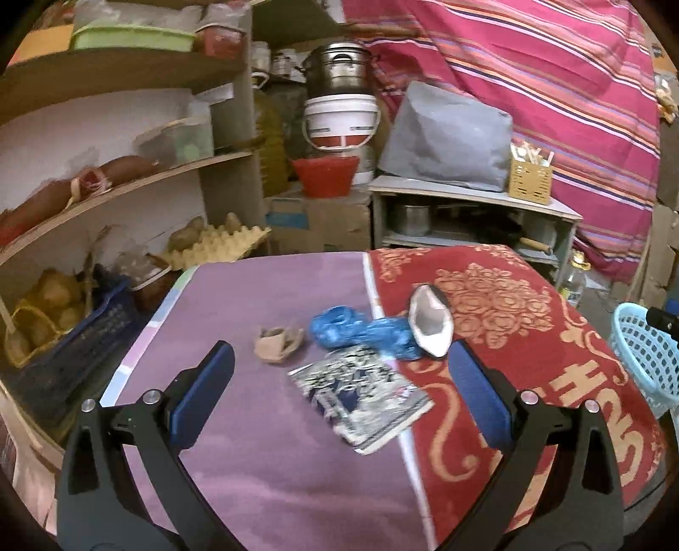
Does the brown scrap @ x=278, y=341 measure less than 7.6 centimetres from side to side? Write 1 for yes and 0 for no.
1
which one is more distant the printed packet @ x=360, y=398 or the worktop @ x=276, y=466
The printed packet
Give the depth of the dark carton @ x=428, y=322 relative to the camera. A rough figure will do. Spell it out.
Twenty-six centimetres
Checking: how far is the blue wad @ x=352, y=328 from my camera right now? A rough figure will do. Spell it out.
Twenty-seven centimetres
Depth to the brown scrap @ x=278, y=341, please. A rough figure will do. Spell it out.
Twenty-seven centimetres
